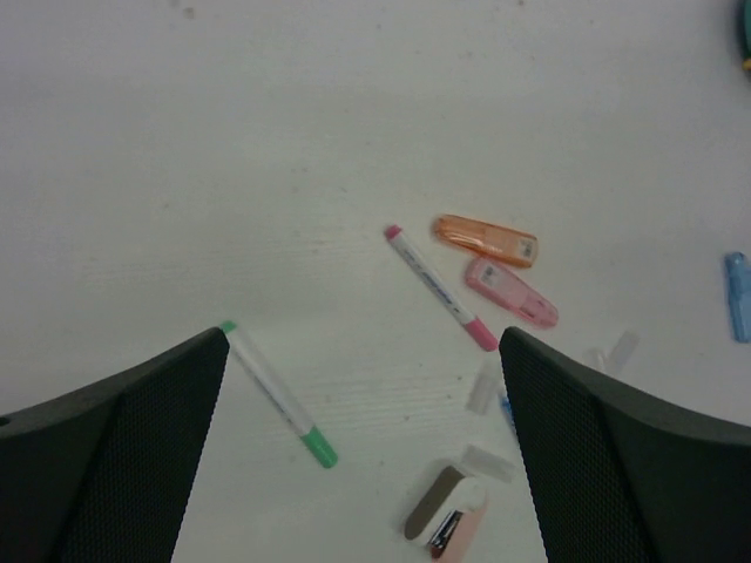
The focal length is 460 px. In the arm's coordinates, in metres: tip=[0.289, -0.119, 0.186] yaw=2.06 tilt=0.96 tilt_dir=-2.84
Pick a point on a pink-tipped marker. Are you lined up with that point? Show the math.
Pink-tipped marker: pixel (440, 287)
Going straight down, the gripper lands at: (299, 343)
Error right in the picture ≈ 0.101 m
Error up in the picture ≈ 0.041 m
Picture right, in the arm's axes = (cos(yaw), sin(yaw)) = (cos(2.06), sin(2.06)) = (-0.470, 0.883)
Picture up, in the arm's axes = (-sin(yaw), cos(yaw)) = (-0.883, -0.470)
Move = error right * picture right + error up * picture up = 0.101 * (-0.470, 0.883) + 0.041 * (-0.883, -0.470) = (-0.084, 0.070) m
New position = tip + move = (0.289, -0.119) + (-0.084, 0.070) = (0.205, -0.049) m
Length of the move = sqrt((-0.084)^2 + 0.070^2) = 0.109 m
Lined up (within 0.02 m)? 0.109 >= 0.02, so no
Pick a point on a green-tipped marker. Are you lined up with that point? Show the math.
Green-tipped marker: pixel (279, 397)
Going straight down, the gripper lands at: (299, 343)
Error right in the picture ≈ -0.013 m
Error up in the picture ≈ -0.035 m
Picture right, in the arm's axes = (cos(yaw), sin(yaw)) = (cos(2.06), sin(2.06)) = (-0.470, 0.883)
Picture up, in the arm's axes = (-sin(yaw), cos(yaw)) = (-0.883, -0.470)
Move = error right * picture right + error up * picture up = -0.013 * (-0.470, 0.883) + (-0.035) * (-0.883, -0.470) = (0.037, 0.005) m
New position = tip + move = (0.289, -0.119) + (0.037, 0.005) = (0.326, -0.114) m
Length of the move = sqrt(0.037^2 + 0.005^2) = 0.037 m
Lined up (within 0.02 m)? 0.037 >= 0.02, so no
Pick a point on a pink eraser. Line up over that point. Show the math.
Pink eraser: pixel (452, 534)
Going straight down, the gripper lands at: (299, 343)
Error right in the picture ≈ 0.106 m
Error up in the picture ≈ -0.132 m
Picture right, in the arm's axes = (cos(yaw), sin(yaw)) = (cos(2.06), sin(2.06)) = (-0.470, 0.883)
Picture up, in the arm's axes = (-sin(yaw), cos(yaw)) = (-0.883, -0.470)
Move = error right * picture right + error up * picture up = 0.106 * (-0.470, 0.883) + (-0.132) * (-0.883, -0.470) = (0.067, 0.156) m
New position = tip + move = (0.289, -0.119) + (0.067, 0.156) = (0.356, 0.037) m
Length of the move = sqrt(0.067^2 + 0.156^2) = 0.170 m
Lined up before the move (within 0.02 m)? 0.170 >= 0.02, so no
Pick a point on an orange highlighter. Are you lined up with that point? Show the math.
Orange highlighter: pixel (487, 239)
Going straight down, the gripper lands at: (299, 343)
Error right in the picture ≈ 0.137 m
Error up in the picture ≈ 0.078 m
Picture right, in the arm's axes = (cos(yaw), sin(yaw)) = (cos(2.06), sin(2.06)) = (-0.470, 0.883)
Picture up, in the arm's axes = (-sin(yaw), cos(yaw)) = (-0.883, -0.470)
Move = error right * picture right + error up * picture up = 0.137 * (-0.470, 0.883) + 0.078 * (-0.883, -0.470) = (-0.133, 0.084) m
New position = tip + move = (0.289, -0.119) + (-0.133, 0.084) = (0.156, -0.035) m
Length of the move = sqrt((-0.133)^2 + 0.084^2) = 0.157 m
Lined up (within 0.02 m)? 0.157 >= 0.02, so no
